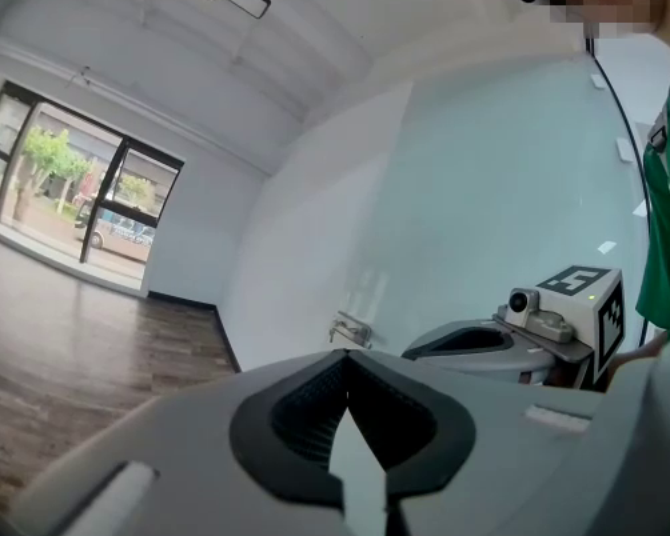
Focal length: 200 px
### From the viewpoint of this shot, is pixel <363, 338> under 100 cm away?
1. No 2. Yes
2

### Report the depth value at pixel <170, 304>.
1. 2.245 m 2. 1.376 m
1

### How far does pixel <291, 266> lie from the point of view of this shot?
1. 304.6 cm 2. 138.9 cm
2

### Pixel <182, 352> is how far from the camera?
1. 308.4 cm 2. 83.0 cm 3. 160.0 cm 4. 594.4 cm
3

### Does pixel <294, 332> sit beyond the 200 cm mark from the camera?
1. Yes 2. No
2

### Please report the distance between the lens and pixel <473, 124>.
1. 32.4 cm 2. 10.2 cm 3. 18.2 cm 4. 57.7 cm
4

